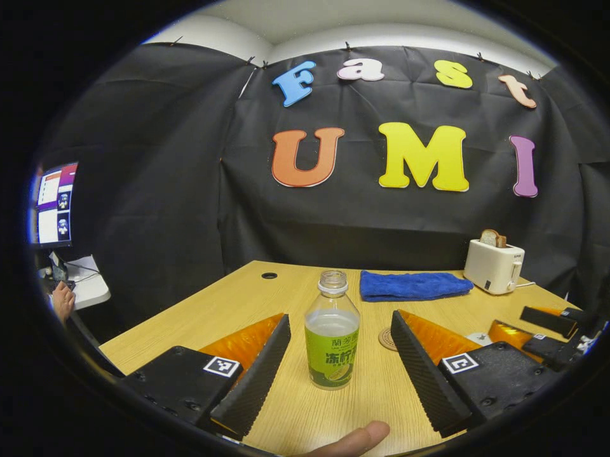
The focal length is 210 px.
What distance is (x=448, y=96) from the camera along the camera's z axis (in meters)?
0.487

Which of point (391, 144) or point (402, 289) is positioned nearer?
point (402, 289)

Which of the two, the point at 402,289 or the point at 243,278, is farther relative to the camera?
the point at 243,278

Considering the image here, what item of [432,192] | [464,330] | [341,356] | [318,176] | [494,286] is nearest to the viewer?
[341,356]

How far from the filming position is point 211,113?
695 millimetres

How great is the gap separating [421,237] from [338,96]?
0.725 metres

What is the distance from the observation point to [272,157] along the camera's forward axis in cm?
75.9

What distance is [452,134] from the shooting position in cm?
51.4

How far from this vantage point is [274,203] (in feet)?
2.441

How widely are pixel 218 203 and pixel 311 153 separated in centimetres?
44.0

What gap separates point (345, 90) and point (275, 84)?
39.1cm

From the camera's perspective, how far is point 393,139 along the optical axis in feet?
1.945

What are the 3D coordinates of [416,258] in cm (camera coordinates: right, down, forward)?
(38.2, 12.0, 61.2)

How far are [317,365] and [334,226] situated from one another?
0.554 metres

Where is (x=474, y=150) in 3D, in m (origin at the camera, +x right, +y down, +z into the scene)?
(0.599, -0.338, 0.485)

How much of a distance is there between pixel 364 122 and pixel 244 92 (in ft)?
2.248

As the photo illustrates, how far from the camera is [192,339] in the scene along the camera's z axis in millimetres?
265

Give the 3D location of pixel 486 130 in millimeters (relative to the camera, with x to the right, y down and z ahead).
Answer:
(675, -450, 444)

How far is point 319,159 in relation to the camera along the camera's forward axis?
697 millimetres

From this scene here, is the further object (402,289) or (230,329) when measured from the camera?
(402,289)

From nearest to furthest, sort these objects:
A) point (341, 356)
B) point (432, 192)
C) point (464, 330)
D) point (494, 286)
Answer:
1. point (341, 356)
2. point (464, 330)
3. point (494, 286)
4. point (432, 192)

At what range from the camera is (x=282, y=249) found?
0.767m

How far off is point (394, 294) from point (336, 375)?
0.325 meters
